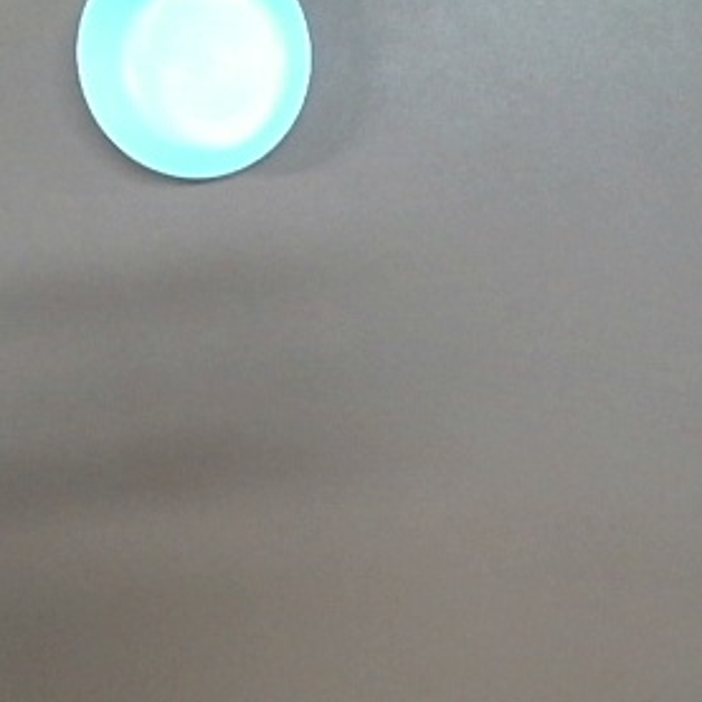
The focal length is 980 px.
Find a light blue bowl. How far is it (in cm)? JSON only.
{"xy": [193, 36], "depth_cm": 53.4}
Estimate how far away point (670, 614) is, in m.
0.610
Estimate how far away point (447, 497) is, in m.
0.594
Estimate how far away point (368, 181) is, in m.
0.552
